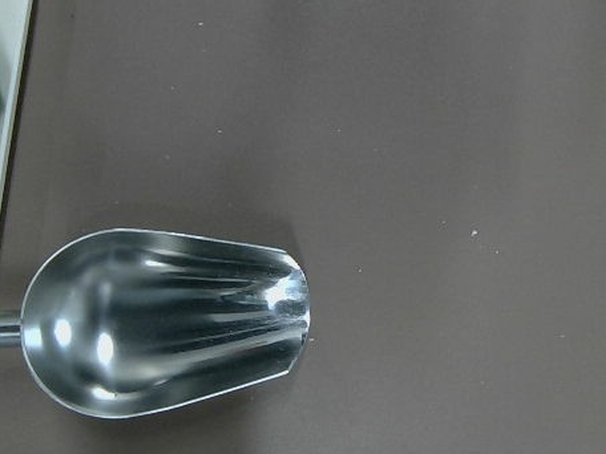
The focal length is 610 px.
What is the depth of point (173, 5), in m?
0.360
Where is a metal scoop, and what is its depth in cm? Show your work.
Position in the image: (138, 321)
Edges: (112, 230), (112, 417)
Apparent size = 417 − 230 = 187 px
Actual size ≈ 9.7 cm
Depth = focal length × actual size ÷ apparent size = 610 × 9.7 ÷ 187 = 31.6 cm
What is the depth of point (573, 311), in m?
0.363
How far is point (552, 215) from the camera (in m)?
0.364
